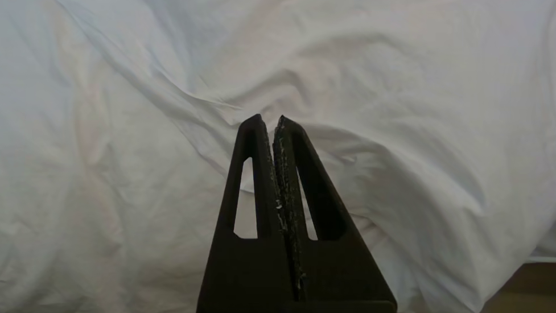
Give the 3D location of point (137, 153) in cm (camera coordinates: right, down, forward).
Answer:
(-15.5, -0.3, 39.2)

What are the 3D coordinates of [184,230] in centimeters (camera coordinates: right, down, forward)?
(-10.8, 8.5, 41.7)

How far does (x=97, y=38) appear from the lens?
41.2cm

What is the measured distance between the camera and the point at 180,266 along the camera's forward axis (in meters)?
0.45

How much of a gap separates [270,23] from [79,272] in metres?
0.35

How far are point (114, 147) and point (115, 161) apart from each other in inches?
0.63

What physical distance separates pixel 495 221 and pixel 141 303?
39.2 centimetres

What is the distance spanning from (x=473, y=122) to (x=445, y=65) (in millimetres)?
57

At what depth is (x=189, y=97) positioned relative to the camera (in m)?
0.37

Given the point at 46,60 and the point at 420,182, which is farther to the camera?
the point at 46,60

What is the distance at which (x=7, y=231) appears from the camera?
0.39 m

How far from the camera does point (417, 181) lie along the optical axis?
1.103ft

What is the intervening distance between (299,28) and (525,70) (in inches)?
8.18

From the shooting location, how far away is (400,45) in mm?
347

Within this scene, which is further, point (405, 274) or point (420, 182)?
point (405, 274)

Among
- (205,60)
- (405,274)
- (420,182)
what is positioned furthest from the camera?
(405,274)

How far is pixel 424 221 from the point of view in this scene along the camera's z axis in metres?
0.36

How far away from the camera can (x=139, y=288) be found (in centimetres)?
44.3

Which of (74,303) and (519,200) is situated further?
(74,303)

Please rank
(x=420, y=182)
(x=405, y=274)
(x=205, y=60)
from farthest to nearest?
(x=405, y=274)
(x=205, y=60)
(x=420, y=182)

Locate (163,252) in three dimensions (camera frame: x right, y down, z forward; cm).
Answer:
(-13.7, 11.5, 43.3)

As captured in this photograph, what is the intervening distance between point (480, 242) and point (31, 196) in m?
0.47

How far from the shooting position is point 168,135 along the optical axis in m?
0.39
